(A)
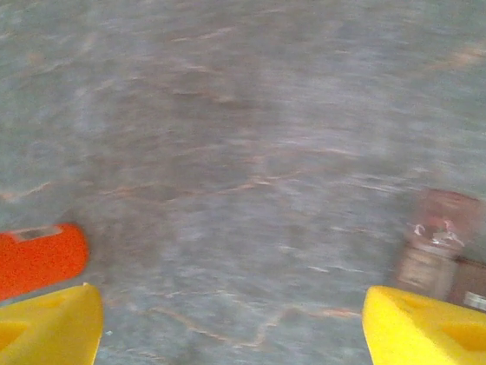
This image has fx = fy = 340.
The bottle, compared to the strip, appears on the left side in the image.
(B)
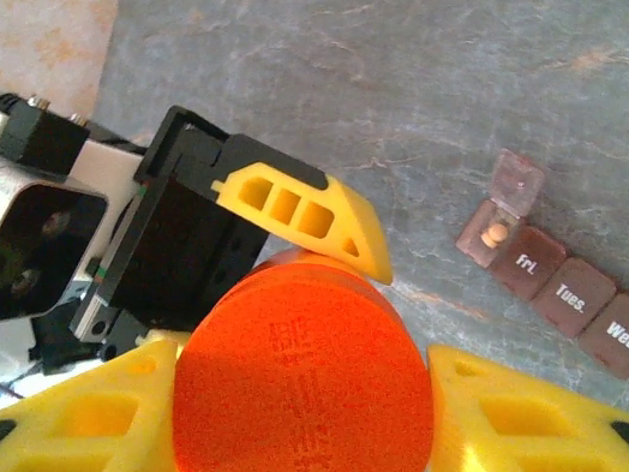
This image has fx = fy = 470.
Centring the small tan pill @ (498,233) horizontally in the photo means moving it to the left.
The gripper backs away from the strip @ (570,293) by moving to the left.
